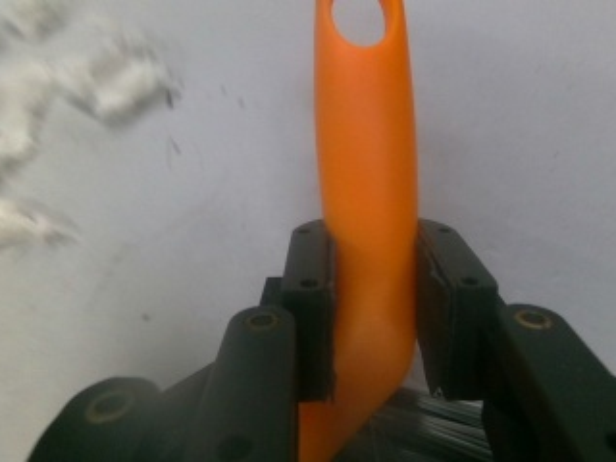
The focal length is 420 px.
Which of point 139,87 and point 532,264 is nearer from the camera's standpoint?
point 532,264

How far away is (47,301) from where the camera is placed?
0.476ft

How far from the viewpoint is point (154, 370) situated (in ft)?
0.43

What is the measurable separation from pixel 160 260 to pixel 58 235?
41mm

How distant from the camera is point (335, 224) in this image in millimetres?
89

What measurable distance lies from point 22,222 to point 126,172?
39 millimetres

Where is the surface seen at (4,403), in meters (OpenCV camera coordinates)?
(-0.093, 0.053, 0.134)

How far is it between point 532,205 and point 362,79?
0.08 metres

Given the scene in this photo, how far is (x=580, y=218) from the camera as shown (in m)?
0.13

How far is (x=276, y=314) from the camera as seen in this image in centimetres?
7.1

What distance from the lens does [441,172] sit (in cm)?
14.3

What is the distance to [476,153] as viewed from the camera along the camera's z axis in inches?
5.65

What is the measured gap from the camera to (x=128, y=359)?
0.439 feet

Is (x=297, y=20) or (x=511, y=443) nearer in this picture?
(x=511, y=443)

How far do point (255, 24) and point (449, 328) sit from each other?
0.520 feet

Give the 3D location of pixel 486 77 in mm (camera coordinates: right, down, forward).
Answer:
(68, -58, 154)

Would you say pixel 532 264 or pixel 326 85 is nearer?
pixel 326 85
